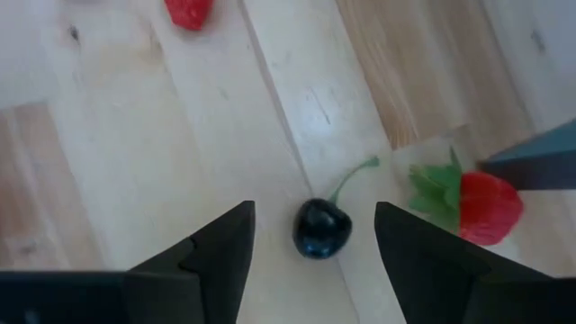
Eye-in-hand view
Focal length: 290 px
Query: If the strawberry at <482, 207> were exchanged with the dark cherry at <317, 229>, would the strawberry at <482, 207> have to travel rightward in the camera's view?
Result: no
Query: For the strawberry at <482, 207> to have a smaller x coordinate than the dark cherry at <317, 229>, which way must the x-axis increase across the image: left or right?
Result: left
